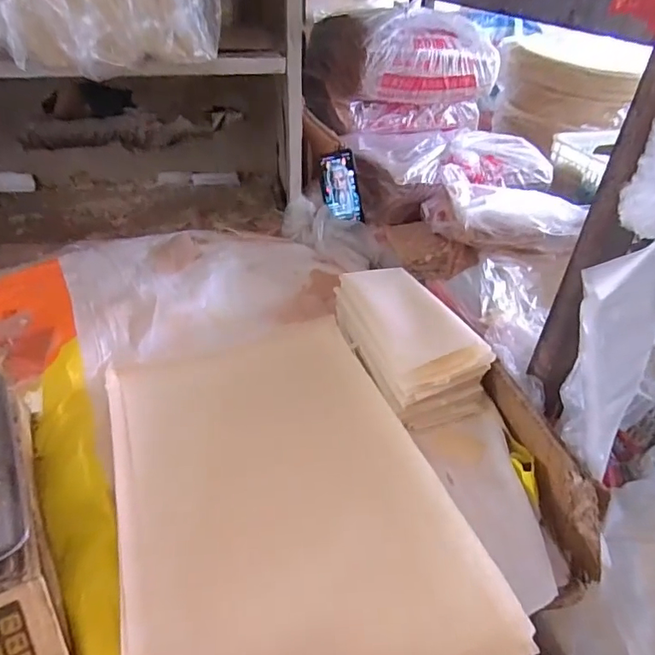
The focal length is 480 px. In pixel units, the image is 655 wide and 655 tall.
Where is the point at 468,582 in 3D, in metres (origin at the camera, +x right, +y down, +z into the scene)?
(0.135, 0.243, 0.463)

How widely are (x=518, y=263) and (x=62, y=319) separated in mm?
729

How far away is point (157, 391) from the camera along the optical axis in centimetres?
64.6

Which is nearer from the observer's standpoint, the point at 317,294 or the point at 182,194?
the point at 317,294

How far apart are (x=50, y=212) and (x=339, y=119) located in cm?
70.5

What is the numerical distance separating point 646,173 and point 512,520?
0.367 m

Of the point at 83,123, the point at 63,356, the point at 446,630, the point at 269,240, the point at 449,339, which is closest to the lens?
the point at 446,630

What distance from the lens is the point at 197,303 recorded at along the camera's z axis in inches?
30.99

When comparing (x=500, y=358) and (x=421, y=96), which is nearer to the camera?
(x=500, y=358)

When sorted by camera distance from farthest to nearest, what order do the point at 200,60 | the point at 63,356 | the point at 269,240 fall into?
the point at 269,240, the point at 200,60, the point at 63,356

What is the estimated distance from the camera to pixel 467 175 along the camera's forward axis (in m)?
1.005

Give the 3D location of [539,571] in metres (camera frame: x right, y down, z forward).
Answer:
(0.213, 0.246, 0.487)

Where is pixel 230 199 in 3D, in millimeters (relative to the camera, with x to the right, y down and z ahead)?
(-234, -308, 1171)

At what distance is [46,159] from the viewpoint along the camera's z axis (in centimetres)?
122.9

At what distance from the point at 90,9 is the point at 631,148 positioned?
2.240 ft

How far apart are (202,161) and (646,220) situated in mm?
1133

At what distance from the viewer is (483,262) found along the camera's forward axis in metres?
0.781

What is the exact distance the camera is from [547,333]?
58.5 cm

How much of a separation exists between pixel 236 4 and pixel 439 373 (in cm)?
91.2

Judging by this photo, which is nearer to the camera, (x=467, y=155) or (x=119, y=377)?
(x=119, y=377)

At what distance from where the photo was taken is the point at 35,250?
99.5cm

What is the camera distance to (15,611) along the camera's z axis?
39.3 cm

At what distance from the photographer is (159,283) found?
0.813 m
